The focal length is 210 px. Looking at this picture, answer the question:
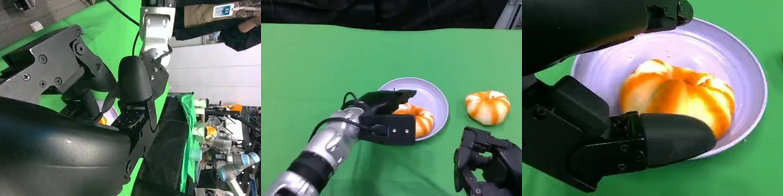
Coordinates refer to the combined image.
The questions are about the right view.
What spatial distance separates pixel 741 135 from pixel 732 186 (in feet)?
0.139

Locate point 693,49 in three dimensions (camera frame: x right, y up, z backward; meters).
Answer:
(0.051, 0.060, -0.263)

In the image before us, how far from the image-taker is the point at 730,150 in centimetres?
19.3

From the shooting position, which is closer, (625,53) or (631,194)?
(631,194)

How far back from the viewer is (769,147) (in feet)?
0.641

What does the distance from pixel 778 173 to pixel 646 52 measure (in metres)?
0.183

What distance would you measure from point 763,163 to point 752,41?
18.5 centimetres

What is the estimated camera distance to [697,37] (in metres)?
0.266

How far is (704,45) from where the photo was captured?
26.2 cm

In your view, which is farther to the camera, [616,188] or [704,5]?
[704,5]

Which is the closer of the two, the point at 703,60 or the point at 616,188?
the point at 616,188

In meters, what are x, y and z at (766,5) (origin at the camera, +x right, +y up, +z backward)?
(0.203, 0.167, -0.371)

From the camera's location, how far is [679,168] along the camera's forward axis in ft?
0.595

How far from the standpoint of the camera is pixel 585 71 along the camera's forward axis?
223 mm

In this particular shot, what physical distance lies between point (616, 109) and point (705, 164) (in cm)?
9.8

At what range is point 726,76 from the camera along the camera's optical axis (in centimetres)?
23.8

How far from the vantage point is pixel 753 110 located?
0.195 meters
